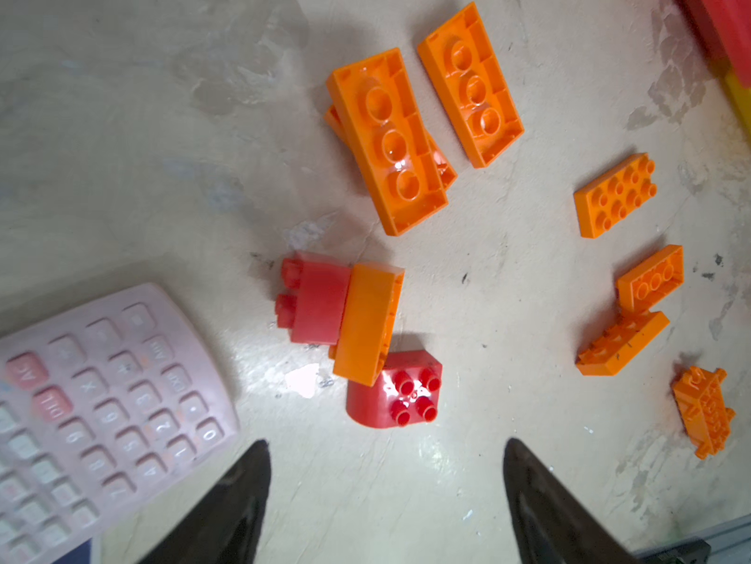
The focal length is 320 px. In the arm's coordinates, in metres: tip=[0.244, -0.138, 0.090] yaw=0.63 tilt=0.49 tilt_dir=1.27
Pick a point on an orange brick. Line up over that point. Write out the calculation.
Orange brick: pixel (458, 57)
Spot straight below the gripper: (337, 374)
Offset right in the image ≈ 0.068 m
Offset up in the image ≈ 0.136 m
Image right, in the arm's axes = (cos(yaw), sin(yaw)) = (cos(0.63), sin(0.63)) = (0.808, 0.589)
Image up, in the arm's axes = (-sin(yaw), cos(yaw)) = (-0.589, 0.808)
Move = offset right × image right + offset up × image up = 0.068 × (0.808, 0.589) + 0.136 × (-0.589, 0.808) = (-0.025, 0.150) m
Goal = tip + move = (0.244, -0.138) + (-0.025, 0.150) = (0.219, 0.012) m
Length of the move = √((-0.025)² + 0.150²) = 0.152 m
Lined up to begin with (within 0.02 m)? 0.152 ≥ 0.02, so no
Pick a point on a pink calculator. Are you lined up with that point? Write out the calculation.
Pink calculator: pixel (92, 404)
Spot straight below the gripper: (337, 374)
Offset right in the image ≈ -0.088 m
Offset up in the image ≈ 0.002 m
Image right, in the arm's axes = (cos(yaw), sin(yaw)) = (cos(0.63), sin(0.63)) = (0.808, 0.589)
Image up, in the arm's axes = (-sin(yaw), cos(yaw)) = (-0.589, 0.808)
Move = offset right × image right + offset up × image up = -0.088 × (0.808, 0.589) + 0.002 × (-0.589, 0.808) = (-0.072, -0.050) m
Goal = tip + move = (0.244, -0.138) + (-0.072, -0.050) = (0.172, -0.188) m
Length of the move = √((-0.072)² + (-0.050)²) = 0.088 m
Lined up (within 0.02 m)? 0.088 ≥ 0.02, so no
